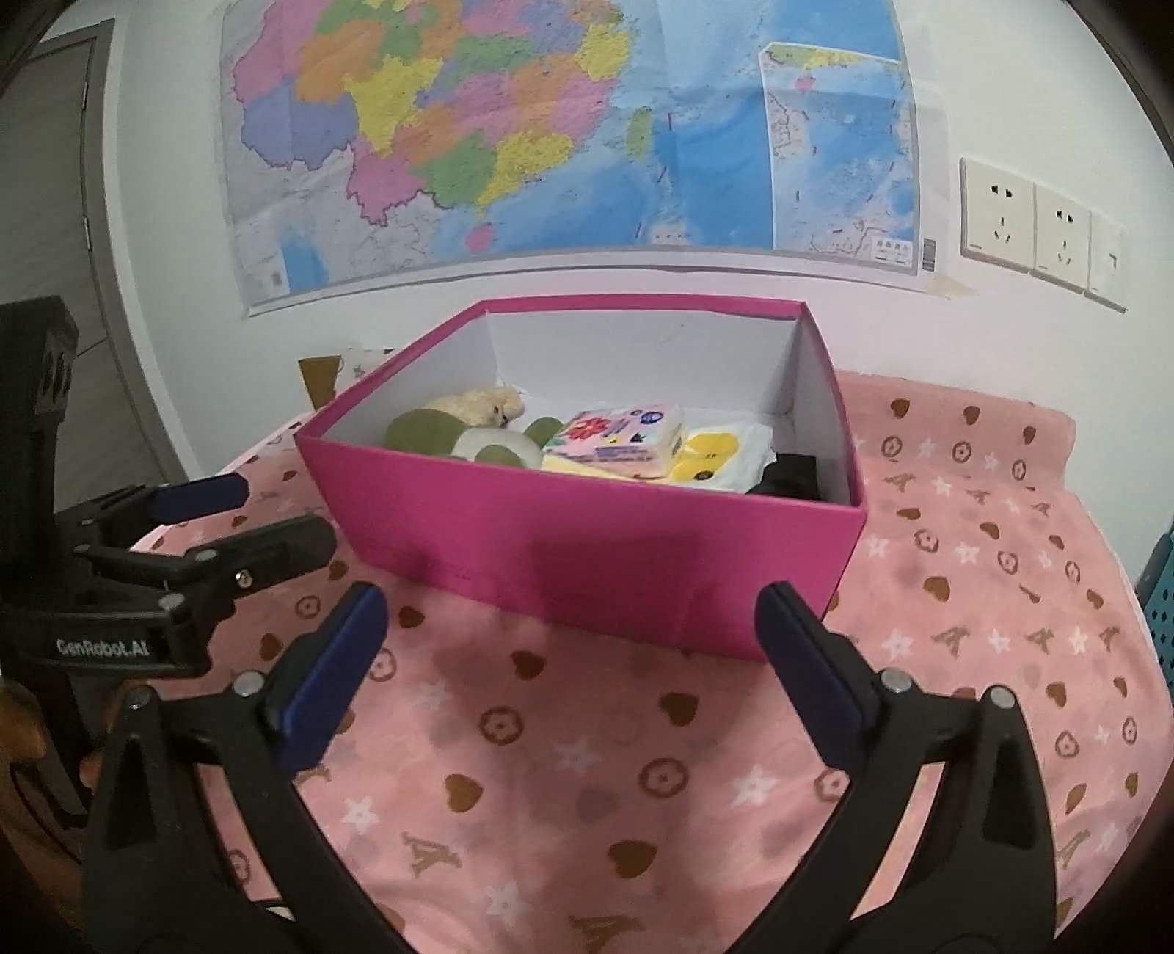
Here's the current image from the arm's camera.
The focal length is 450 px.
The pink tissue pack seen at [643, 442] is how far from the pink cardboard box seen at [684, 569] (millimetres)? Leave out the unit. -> 82
